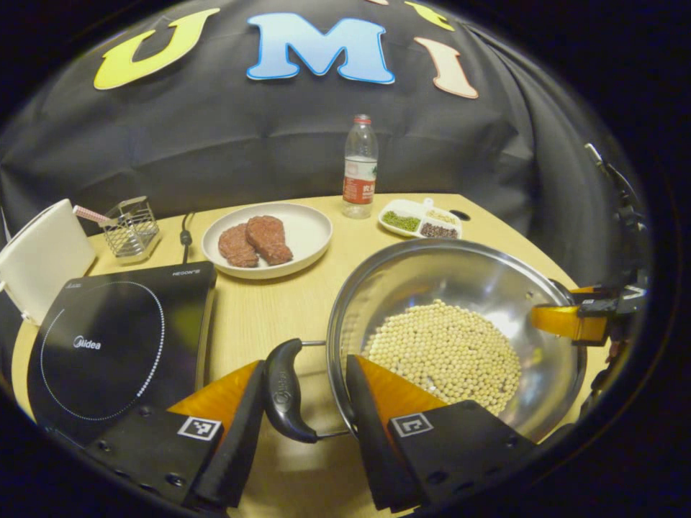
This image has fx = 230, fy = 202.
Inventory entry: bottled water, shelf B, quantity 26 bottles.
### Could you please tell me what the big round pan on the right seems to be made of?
Shiny metal, likely stainless steel

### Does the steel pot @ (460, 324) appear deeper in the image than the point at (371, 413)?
yes

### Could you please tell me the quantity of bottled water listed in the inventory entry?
The inventory entry lists 26 bottles of water.

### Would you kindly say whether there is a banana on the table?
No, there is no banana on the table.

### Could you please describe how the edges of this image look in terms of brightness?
The edges are dark, with a black, rounded border around the fisheye view.

